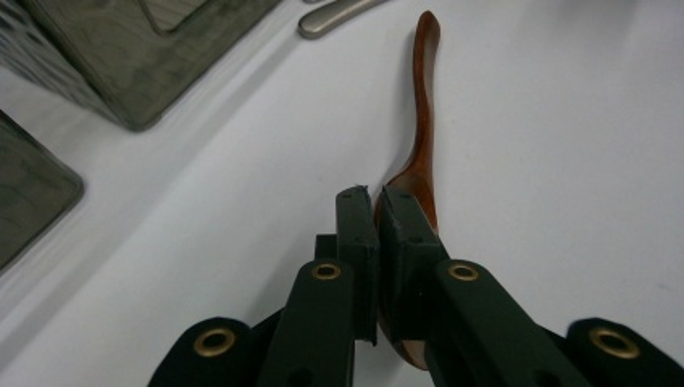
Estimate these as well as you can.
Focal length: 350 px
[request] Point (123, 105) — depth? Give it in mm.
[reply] Approximately 156 mm.
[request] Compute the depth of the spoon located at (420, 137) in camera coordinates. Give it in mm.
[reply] Approximately 152 mm.
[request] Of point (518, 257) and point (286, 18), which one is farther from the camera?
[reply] Point (286, 18).
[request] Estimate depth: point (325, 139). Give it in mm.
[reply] Approximately 169 mm.
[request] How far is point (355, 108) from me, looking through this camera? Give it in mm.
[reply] Approximately 178 mm.
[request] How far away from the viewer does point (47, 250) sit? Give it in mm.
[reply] Approximately 144 mm.
